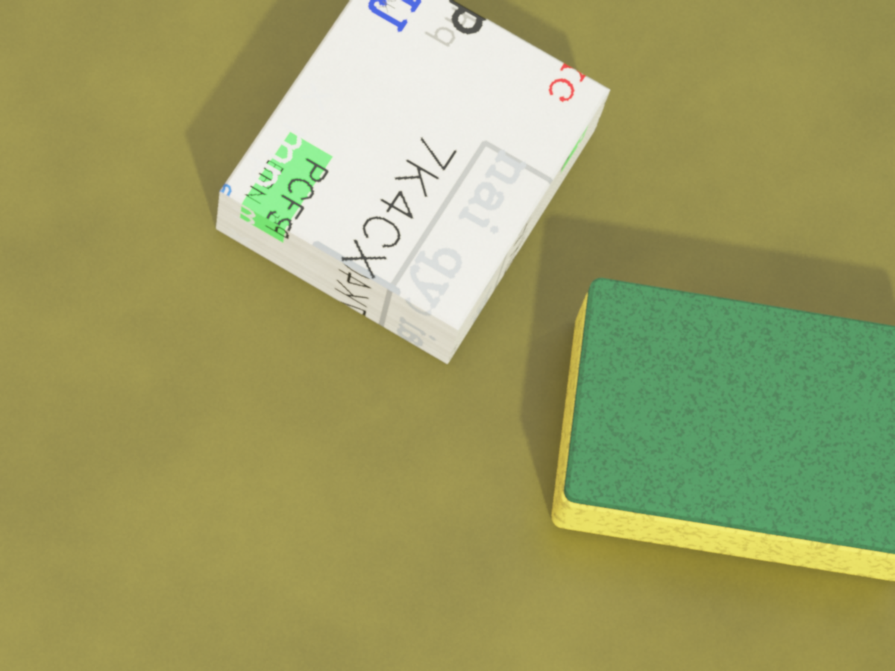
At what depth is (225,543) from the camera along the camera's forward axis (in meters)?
0.79

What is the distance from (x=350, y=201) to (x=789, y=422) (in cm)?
13.1

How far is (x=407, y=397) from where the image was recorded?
80.8 centimetres

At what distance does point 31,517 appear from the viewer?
30.87 inches

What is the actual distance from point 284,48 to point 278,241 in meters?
0.07

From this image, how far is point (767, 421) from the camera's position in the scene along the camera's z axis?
78.6 centimetres

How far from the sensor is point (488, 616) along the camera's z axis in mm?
788

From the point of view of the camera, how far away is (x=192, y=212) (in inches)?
32.29

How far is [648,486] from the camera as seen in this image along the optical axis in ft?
2.55

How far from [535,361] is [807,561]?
92 mm

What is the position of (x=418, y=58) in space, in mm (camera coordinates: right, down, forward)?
(-8, -76, 814)

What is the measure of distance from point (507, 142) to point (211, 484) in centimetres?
12.2

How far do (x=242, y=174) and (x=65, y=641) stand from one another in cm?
13.2

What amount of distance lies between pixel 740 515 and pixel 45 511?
18.2 cm

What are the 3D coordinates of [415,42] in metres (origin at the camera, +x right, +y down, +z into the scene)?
(-0.009, -0.080, 0.816)

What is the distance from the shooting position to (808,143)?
2.785 ft

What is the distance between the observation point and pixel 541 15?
0.85 meters

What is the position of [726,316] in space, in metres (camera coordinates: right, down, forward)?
(0.075, -0.005, 0.796)
